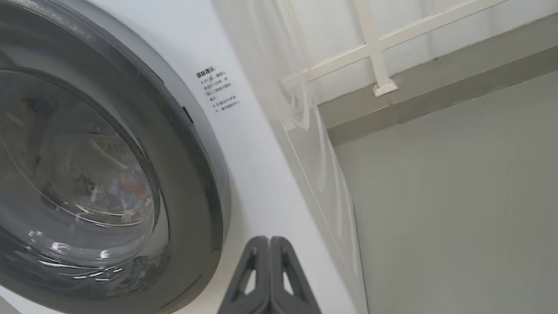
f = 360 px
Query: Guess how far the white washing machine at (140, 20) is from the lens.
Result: about 33.9 centimetres
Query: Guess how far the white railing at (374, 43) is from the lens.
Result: about 105.1 centimetres
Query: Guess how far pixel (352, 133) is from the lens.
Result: about 107.3 centimetres
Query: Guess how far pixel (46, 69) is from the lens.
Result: about 34.4 centimetres
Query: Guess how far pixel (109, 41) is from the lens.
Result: about 31.2 centimetres
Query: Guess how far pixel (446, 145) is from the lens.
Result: about 92.9 centimetres
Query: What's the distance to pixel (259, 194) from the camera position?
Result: about 41.8 centimetres
